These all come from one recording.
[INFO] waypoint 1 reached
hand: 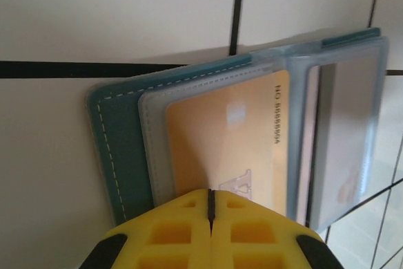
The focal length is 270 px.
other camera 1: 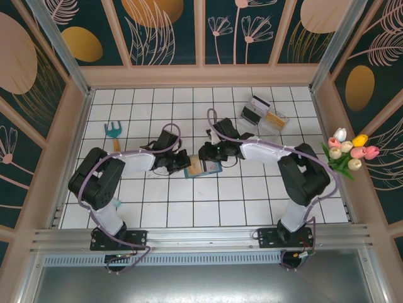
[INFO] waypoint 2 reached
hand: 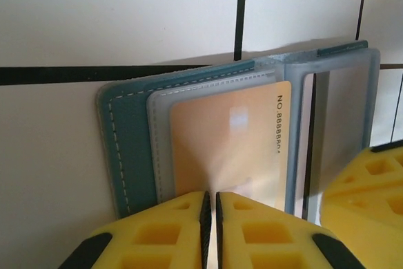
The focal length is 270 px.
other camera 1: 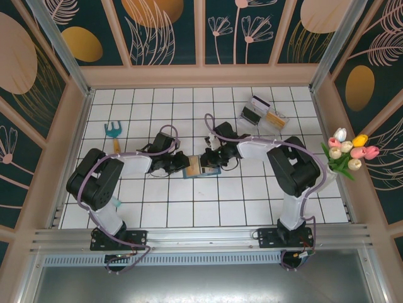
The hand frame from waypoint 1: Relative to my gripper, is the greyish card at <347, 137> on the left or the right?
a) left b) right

b)

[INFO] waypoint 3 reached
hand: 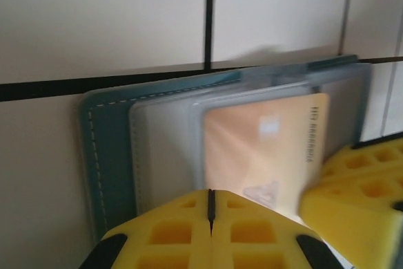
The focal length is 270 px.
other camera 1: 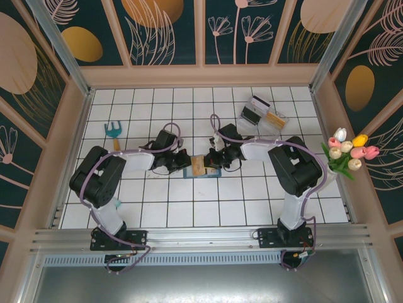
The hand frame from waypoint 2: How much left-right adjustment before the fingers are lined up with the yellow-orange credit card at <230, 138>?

right by 0.6 centimeters

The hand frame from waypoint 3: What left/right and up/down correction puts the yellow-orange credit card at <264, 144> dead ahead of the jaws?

right by 1.9 centimeters, up by 1.3 centimeters

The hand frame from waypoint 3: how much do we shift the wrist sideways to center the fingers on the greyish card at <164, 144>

left by 1.5 centimeters

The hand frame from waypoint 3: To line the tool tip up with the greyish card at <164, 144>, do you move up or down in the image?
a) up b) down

a)

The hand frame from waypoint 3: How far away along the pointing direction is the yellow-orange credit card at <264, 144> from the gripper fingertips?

1.6 centimeters

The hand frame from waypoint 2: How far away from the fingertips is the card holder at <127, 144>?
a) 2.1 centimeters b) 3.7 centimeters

b)

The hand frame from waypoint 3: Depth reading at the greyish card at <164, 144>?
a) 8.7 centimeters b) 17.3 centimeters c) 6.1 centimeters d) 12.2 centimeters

a)

